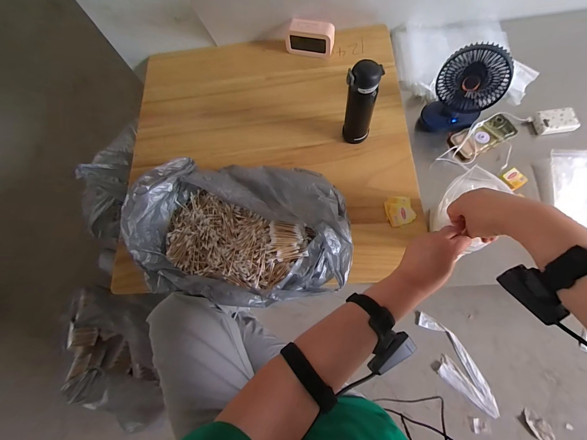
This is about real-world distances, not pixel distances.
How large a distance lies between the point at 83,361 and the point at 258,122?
3.148ft

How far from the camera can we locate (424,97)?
2.480 ft

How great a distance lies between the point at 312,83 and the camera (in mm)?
794

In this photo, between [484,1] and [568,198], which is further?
[484,1]

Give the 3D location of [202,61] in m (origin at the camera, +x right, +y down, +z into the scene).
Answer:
(-0.284, -0.495, 0.833)

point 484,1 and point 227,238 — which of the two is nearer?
point 227,238

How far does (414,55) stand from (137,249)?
3.008ft

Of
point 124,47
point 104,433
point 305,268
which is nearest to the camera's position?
point 305,268

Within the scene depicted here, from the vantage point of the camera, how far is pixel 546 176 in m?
0.649

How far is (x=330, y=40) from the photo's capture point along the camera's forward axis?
2.455ft

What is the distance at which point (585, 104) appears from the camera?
0.722 metres

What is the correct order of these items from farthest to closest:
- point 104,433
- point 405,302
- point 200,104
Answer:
1. point 104,433
2. point 200,104
3. point 405,302

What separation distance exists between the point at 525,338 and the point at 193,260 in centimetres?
115.1

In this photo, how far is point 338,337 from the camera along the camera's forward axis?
0.336 m

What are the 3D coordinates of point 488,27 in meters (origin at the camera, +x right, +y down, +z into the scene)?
(0.600, -0.591, 0.818)

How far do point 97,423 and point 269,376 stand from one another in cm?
132.8

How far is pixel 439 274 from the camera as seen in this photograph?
38.3cm

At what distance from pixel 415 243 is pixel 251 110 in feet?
1.950

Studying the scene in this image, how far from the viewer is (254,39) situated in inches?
32.60

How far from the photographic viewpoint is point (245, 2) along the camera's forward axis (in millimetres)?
731

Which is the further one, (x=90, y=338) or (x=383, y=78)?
(x=90, y=338)

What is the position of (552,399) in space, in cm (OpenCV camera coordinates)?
(86.8, 60.3, 89.3)

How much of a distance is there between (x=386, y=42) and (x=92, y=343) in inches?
54.99
